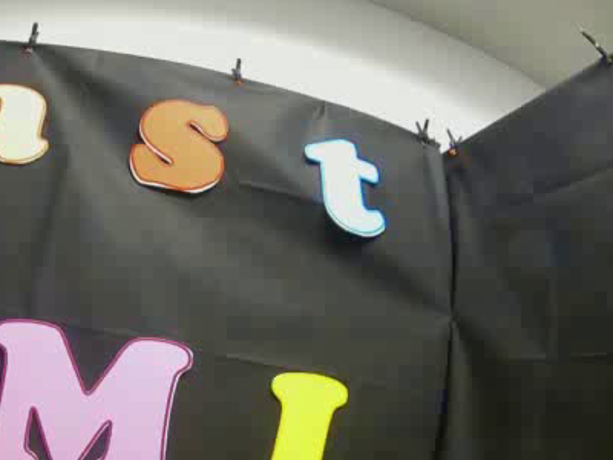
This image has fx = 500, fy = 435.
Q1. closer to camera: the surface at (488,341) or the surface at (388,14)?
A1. The surface at (488,341)

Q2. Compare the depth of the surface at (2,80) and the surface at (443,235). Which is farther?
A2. The surface at (443,235)

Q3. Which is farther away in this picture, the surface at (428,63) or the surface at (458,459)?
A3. The surface at (428,63)

